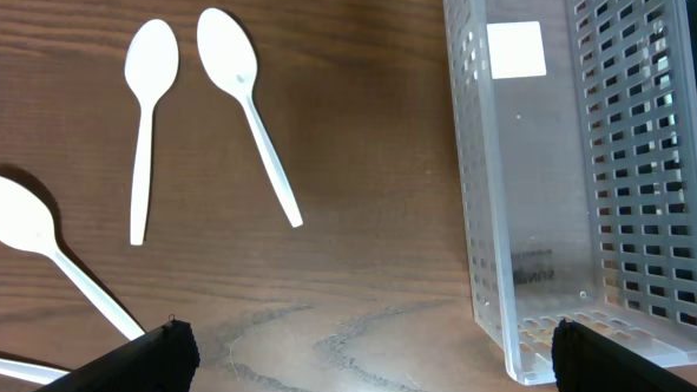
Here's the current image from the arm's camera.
1. To get to the white utensil handle at pixel (274, 167) in this view, which way must the white basket at pixel (591, 247) slide, left or right?
1. right
2. left
2
2. To reach the white basket at pixel (591, 247), does the white spoon at pixel (227, 51) need to go left or right, judging by the image?
1. left
2. right
2
3. For the white spoon at pixel (227, 51) to reach the white utensil handle at pixel (274, 167), which vertical direction in the image does it need to move?
1. down
2. up
1
4. Looking at the frame, which way is the white spoon at pixel (227, 51) from the white basket at pixel (591, 247), up or down?
1. up
2. down
1
